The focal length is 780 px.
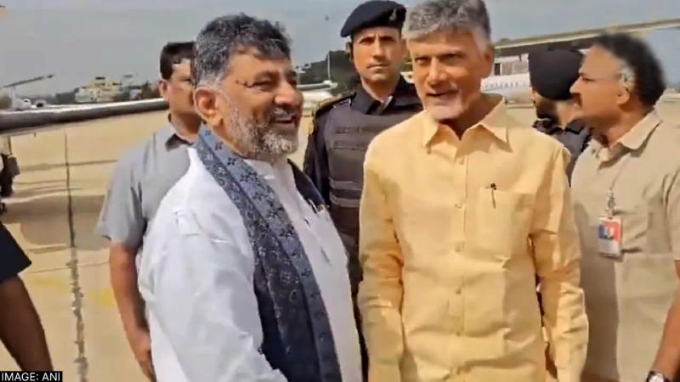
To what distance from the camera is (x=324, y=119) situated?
240cm

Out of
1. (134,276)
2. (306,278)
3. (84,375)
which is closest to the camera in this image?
(306,278)

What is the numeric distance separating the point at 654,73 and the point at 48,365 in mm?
1616

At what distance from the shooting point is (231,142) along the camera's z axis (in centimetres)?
134

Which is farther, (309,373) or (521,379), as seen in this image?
(521,379)

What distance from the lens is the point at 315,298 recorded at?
1.30 meters

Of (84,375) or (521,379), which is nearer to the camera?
(521,379)

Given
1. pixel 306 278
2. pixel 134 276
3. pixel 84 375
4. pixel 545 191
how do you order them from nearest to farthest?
pixel 306 278 → pixel 545 191 → pixel 134 276 → pixel 84 375

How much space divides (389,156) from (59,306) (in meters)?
4.32

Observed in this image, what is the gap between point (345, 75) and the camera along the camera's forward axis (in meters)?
2.83

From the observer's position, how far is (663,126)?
1797 millimetres

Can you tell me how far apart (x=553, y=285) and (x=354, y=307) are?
424mm

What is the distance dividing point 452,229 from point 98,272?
517 cm

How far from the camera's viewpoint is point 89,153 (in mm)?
14328

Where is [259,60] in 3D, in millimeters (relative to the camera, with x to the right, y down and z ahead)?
(-138, -223, 1330)

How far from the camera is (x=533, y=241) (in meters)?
1.62

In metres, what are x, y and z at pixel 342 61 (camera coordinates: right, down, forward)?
(0.01, -0.48, 2.86)

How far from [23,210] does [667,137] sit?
8.26m

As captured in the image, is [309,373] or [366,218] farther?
[366,218]

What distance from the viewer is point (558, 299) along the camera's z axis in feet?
5.32

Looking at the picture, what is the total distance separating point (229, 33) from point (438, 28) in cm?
45

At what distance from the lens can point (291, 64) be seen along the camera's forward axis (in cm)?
140

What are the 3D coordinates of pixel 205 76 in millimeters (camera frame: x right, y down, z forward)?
(-234, -198, 1348)
